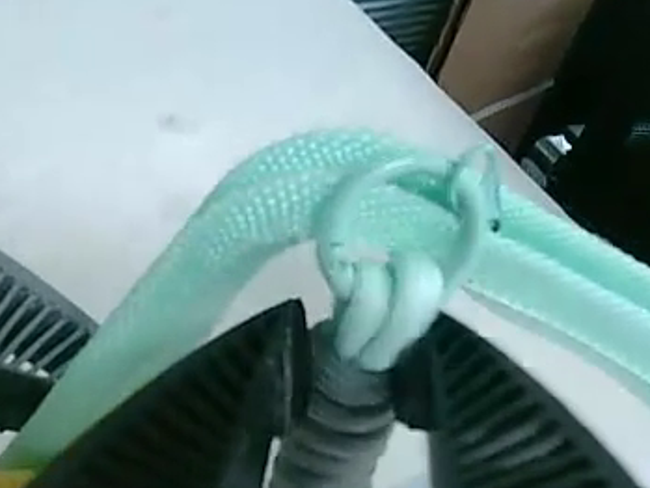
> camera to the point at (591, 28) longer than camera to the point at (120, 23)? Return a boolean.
True
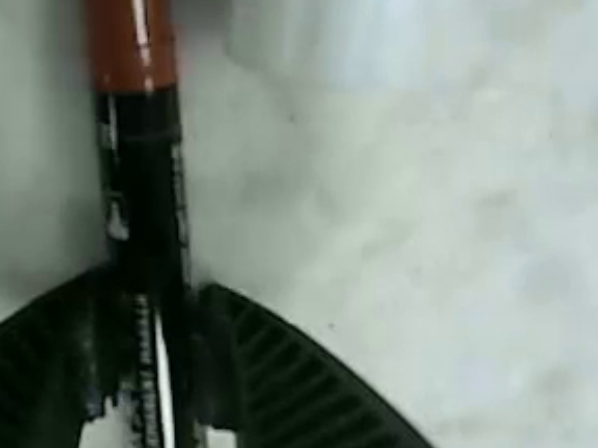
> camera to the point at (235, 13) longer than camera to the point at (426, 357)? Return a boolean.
False
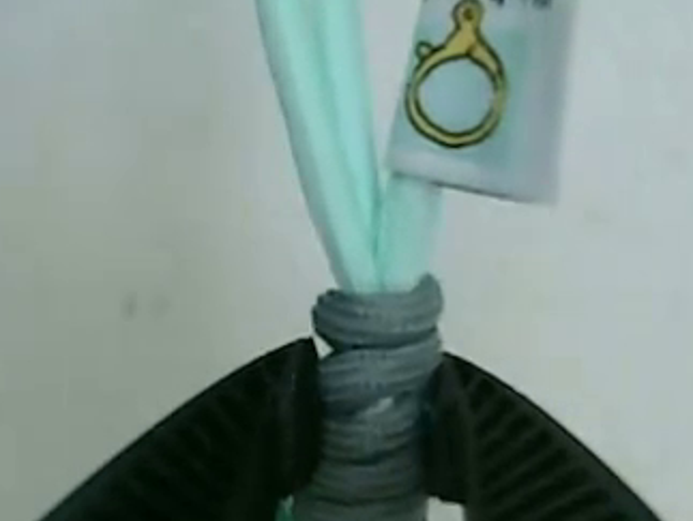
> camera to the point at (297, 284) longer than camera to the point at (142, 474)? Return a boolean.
True
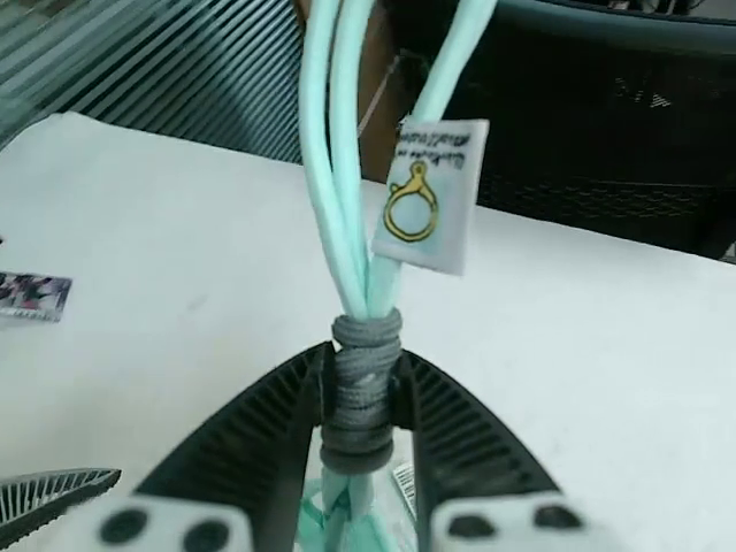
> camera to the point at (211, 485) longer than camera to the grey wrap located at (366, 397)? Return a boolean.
False
